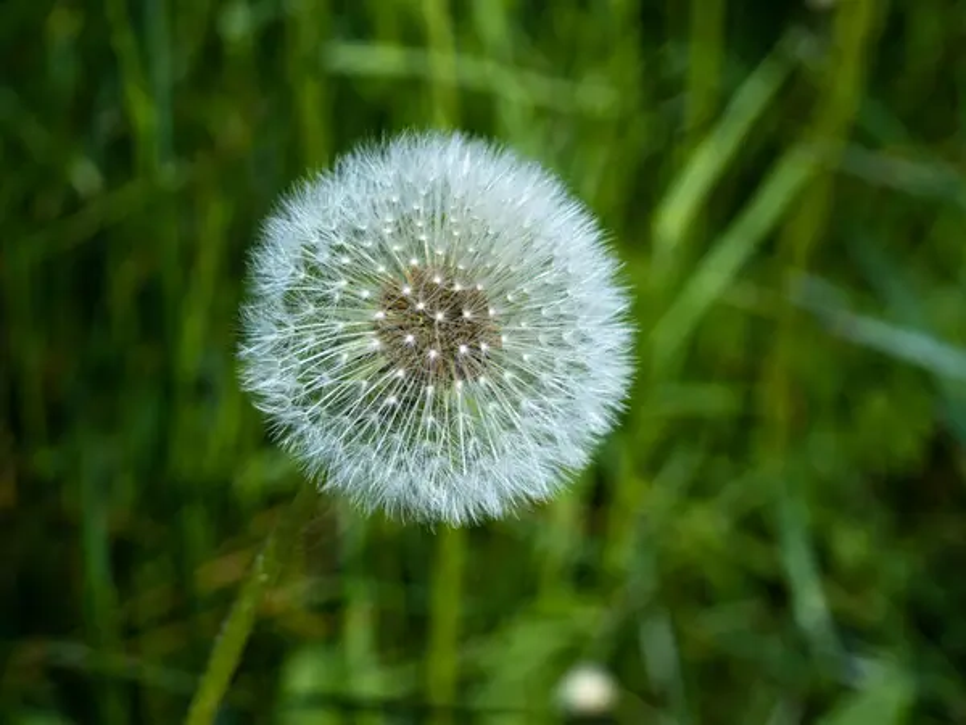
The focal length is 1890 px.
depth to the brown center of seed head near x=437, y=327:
21.0 cm
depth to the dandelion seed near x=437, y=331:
21.0 cm
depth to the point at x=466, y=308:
21.3 cm
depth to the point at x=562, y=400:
21.7 cm
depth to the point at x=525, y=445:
21.3 cm
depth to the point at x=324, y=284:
21.5 cm
